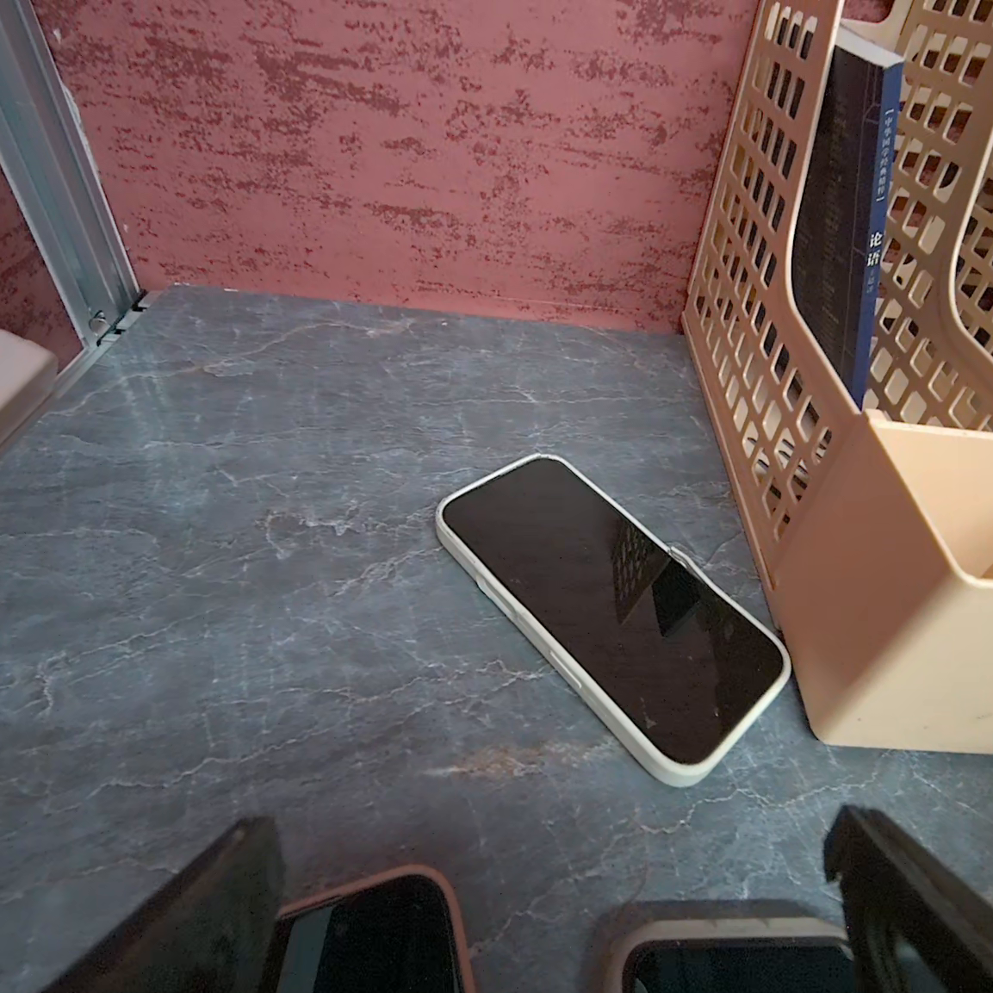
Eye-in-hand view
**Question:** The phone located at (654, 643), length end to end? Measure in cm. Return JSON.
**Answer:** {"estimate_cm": 15.1}

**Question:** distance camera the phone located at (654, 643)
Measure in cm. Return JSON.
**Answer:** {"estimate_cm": 22.6}

